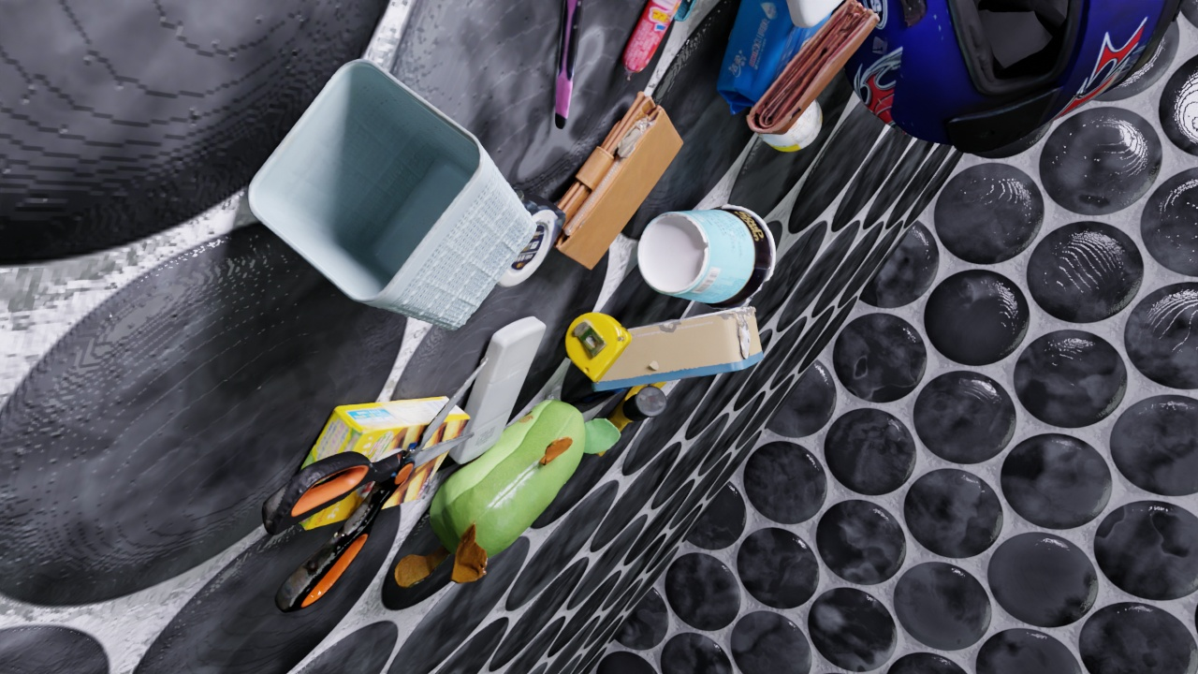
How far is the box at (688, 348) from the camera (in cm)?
87.7
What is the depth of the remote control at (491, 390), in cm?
75.0
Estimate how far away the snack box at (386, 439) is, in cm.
64.5
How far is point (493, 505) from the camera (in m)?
0.78
